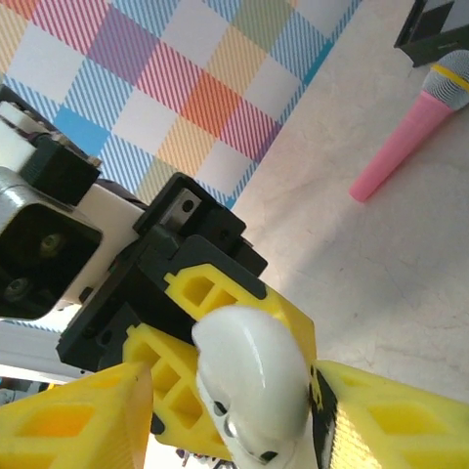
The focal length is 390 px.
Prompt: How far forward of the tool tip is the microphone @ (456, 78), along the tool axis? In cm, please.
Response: 32.3

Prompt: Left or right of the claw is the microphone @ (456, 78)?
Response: right

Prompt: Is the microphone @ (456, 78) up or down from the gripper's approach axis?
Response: up

